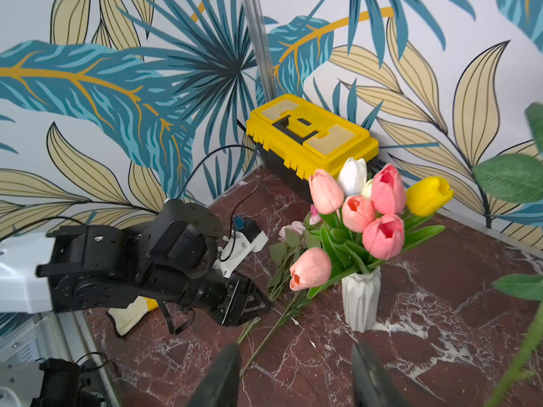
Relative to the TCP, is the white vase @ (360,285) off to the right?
yes
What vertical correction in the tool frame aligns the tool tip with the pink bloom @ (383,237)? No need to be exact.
0.04m down
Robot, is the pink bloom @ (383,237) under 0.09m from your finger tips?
no
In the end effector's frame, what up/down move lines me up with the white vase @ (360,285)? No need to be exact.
0.18m down
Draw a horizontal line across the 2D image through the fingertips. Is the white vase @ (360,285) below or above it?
above
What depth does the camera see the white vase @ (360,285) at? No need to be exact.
about 0.38m
